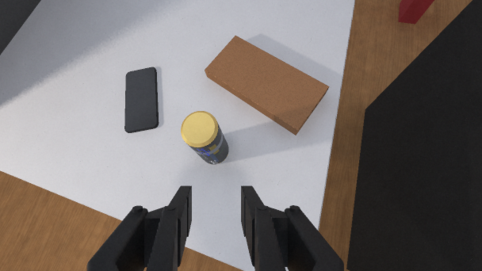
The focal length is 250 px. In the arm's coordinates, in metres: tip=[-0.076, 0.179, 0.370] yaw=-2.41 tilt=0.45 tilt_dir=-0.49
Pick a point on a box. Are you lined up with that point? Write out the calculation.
Box: at (266, 83)
Going straight down, the gripper lands at: (244, 210)
Offset right in the image ≈ 0.051 m
Offset up in the image ≈ 0.219 m
Image right, in the arm's axes = (cos(yaw), sin(yaw)) = (cos(-2.41), sin(-2.41)) = (-0.744, -0.668)
Image up, in the arm's axes = (-sin(yaw), cos(yaw)) = (0.668, -0.744)
Move = offset right × image right + offset up × image up = 0.051 × (-0.744, -0.668) + 0.219 × (0.668, -0.744) = (0.108, -0.197) m
Goal = tip + move = (-0.076, 0.179) + (0.108, -0.197) = (0.032, -0.018) m
Distance to move = √(0.108² + (-0.197)²) = 0.225 m
Lined up (within 0.02 m)? 0.225 ≥ 0.02, so no
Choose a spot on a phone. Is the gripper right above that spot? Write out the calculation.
Phone: at (141, 101)
Going straight down, the gripper lands at: (244, 210)
Offset right in the image ≈ -0.205 m
Offset up in the image ≈ 0.210 m
Image right, in the arm's axes = (cos(yaw), sin(yaw)) = (cos(-2.41), sin(-2.41)) = (-0.744, -0.668)
Image up, in the arm's axes = (-sin(yaw), cos(yaw)) = (0.668, -0.744)
Move = offset right × image right + offset up × image up = -0.205 × (-0.744, -0.668) + 0.210 × (0.668, -0.744) = (0.293, -0.019) m
Goal = tip + move = (-0.076, 0.179) + (0.293, -0.019) = (0.217, 0.160) m
Distance to move = √(0.293² + (-0.019)²) = 0.294 m
Lined up (within 0.02 m)? 0.294 ≥ 0.02, so no
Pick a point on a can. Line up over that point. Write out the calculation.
Can: at (204, 137)
Going straight down, the gripper lands at: (244, 210)
Offset right in the image ≈ -0.042 m
Offset up in the image ≈ 0.088 m
Image right, in the arm's axes = (cos(yaw), sin(yaw)) = (cos(-2.41), sin(-2.41)) = (-0.744, -0.668)
Image up, in the arm's axes = (-sin(yaw), cos(yaw)) = (0.668, -0.744)
Move = offset right × image right + offset up × image up = -0.042 × (-0.744, -0.668) + 0.088 × (0.668, -0.744) = (0.090, -0.037) m
Goal = tip + move = (-0.076, 0.179) + (0.090, -0.037) = (0.014, 0.142) m
Distance to move = √(0.090² + (-0.037)²) = 0.097 m
Lined up before moving (within 0.02 m)? 0.097 ≥ 0.02, so no
